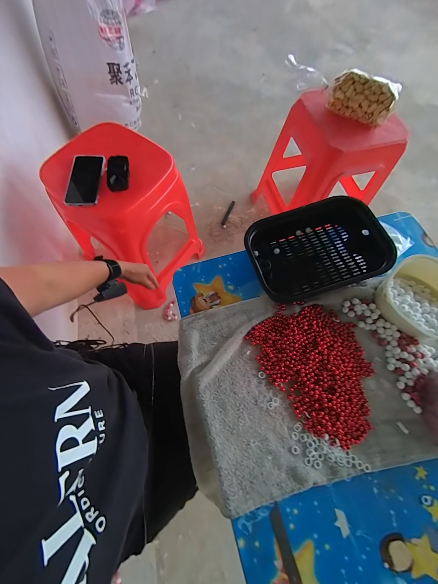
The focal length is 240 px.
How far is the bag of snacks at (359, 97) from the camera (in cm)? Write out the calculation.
Edge pixels: (329, 86), (393, 107)
Physical size: about 19.2 cm
Size in pixels = sqrt((393 - 329)^2 + (107 - 86)^2) = 67 px
Distance from the camera = focal length * physical size / size in pixels = 240 * 19.2 / 67 = 68.8 cm
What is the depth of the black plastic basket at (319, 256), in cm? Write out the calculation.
Edge pixels: (255, 272), (383, 227)
Physical size: about 27.0 cm
Size in pixels = sqrt((383 - 255)^2 + (272 - 227)^2) = 136 px
Distance from the camera = focal length * physical size / size in pixels = 240 * 27.0 / 136 = 47.6 cm
